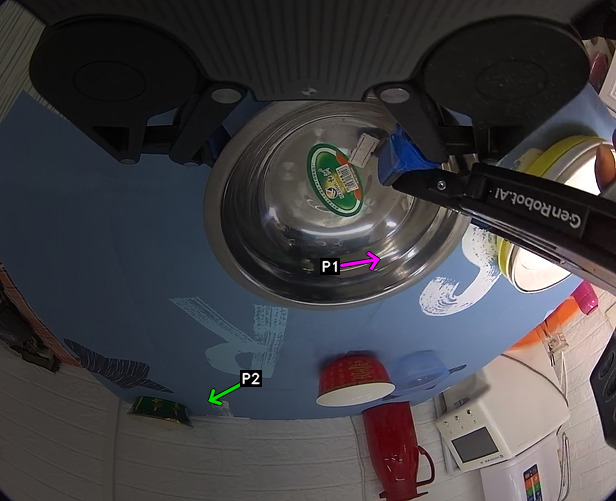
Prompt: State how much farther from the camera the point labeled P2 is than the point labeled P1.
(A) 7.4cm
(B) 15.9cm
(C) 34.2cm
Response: C

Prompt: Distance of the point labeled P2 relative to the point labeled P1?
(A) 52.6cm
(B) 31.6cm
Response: A

